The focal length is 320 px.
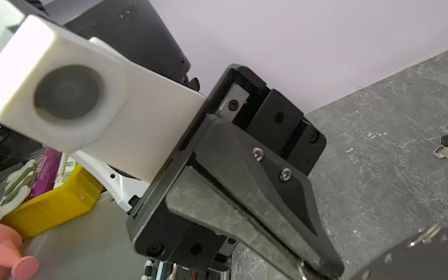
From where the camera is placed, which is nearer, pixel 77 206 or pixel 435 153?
pixel 435 153

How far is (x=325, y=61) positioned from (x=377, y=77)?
13.3 centimetres

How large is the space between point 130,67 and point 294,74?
60.8cm

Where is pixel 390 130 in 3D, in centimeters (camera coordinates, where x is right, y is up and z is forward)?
(29.2, 1.6, 51.5)

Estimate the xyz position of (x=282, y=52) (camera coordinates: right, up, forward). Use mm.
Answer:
(131, 178, 691)

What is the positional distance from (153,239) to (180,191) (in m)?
0.029

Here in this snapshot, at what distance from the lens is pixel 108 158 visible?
16.6cm

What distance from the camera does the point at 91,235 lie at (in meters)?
0.765

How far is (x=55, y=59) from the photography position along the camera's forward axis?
4.72 inches

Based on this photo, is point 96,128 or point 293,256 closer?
point 293,256

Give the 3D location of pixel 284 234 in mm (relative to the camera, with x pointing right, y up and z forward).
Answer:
(23, -33, 118)

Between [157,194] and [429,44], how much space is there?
71.8 cm

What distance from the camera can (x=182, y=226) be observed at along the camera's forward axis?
17.3 centimetres

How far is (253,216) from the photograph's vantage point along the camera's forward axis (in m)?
0.134

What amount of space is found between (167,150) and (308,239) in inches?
3.70

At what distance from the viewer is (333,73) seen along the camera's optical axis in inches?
27.66

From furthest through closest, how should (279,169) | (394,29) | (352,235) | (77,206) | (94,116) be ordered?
(77,206) → (394,29) → (352,235) → (279,169) → (94,116)

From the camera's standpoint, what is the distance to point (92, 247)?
0.730m

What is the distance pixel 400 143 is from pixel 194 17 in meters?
0.458

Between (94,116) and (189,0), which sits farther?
(189,0)

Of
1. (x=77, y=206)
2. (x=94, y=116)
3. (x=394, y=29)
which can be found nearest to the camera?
(x=94, y=116)

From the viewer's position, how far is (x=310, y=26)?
0.657 meters

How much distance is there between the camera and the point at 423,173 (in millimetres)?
415
